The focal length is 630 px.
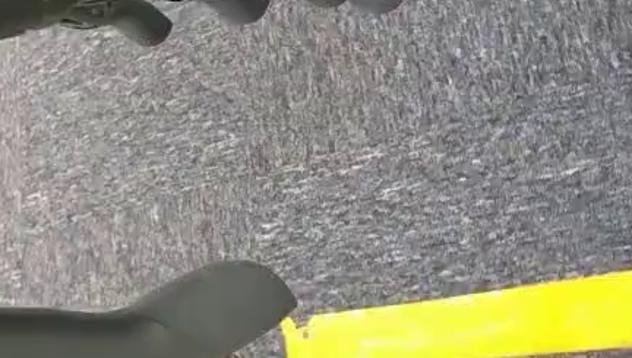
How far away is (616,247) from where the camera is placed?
0.546 m

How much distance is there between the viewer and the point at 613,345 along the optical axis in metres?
0.542

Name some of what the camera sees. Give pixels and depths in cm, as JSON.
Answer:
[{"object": "carpet", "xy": [565, 54], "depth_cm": 58.0}]

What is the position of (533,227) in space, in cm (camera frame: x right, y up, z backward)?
(18.9, -4.2, -58.0)

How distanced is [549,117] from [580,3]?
0.345 feet

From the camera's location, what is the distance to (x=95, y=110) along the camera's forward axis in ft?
2.957

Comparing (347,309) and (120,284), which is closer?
(347,309)

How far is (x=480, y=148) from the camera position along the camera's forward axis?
1.998 feet

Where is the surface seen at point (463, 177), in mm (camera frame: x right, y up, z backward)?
(137, 2, -615)

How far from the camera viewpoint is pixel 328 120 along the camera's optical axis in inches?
27.42

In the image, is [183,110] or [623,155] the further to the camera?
[183,110]

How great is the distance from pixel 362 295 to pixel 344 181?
4.69 inches

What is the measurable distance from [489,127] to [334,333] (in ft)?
0.854

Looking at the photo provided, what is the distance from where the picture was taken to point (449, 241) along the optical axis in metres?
0.616

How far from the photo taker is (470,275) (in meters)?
0.604

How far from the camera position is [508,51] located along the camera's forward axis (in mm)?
605

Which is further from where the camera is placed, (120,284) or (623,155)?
(120,284)

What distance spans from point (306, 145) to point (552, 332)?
0.305 m
